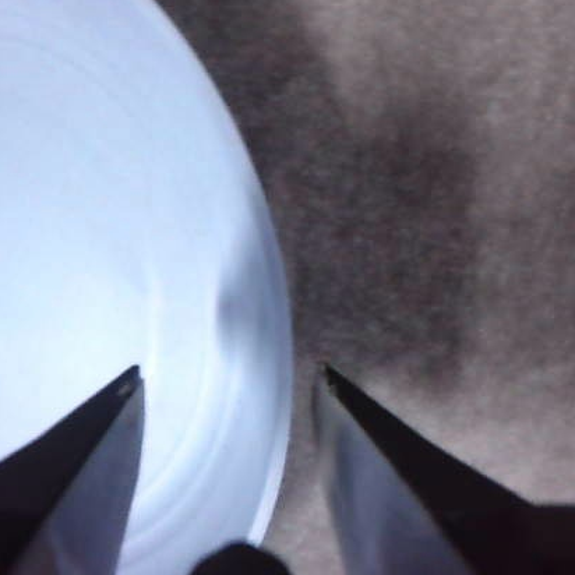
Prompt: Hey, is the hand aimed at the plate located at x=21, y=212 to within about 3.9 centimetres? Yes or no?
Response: No.

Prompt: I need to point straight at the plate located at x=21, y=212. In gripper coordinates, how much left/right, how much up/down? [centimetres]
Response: Left: 5.0 centimetres and up: 2.9 centimetres.

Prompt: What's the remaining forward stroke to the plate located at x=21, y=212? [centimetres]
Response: 3.9 centimetres.

